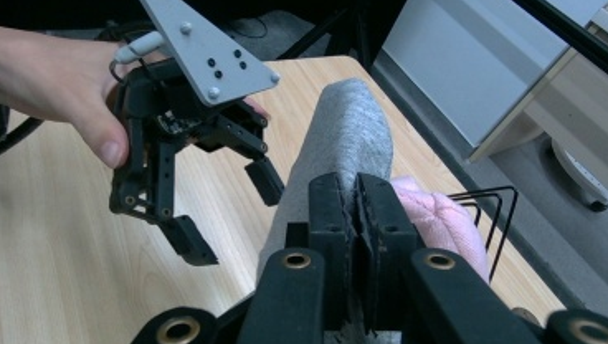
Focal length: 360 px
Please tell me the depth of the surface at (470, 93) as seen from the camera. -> 1.49 m or so.
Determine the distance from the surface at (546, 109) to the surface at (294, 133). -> They're about 1.18 m apart.
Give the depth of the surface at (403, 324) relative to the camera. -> It's roughly 0.08 m from the lens.
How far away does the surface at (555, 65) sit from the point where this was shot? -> Somewhere near 1.20 m.
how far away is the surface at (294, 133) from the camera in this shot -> The camera is 0.55 m from the surface at (294, 133).
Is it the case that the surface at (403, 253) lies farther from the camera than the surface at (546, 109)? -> No.
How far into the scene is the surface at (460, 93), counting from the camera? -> Depth: 1.53 m.
